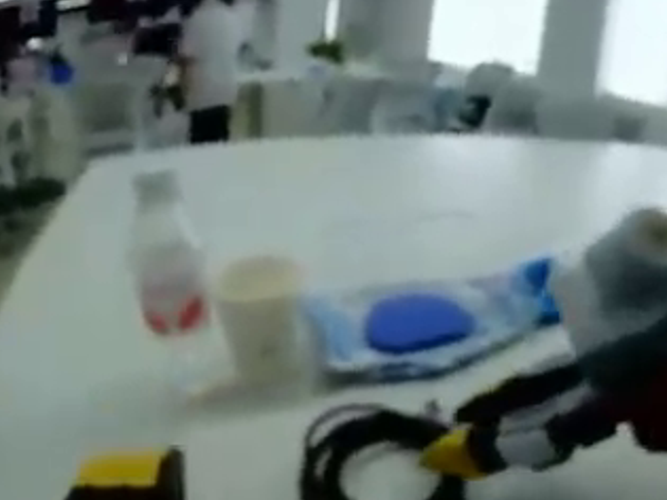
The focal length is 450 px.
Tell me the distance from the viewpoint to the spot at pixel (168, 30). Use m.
~2.778 m
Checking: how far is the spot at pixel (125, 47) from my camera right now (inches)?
~97.3 in
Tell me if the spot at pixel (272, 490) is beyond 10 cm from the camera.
Yep
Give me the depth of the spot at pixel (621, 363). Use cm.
~17.5 cm
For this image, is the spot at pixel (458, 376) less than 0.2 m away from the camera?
Nope
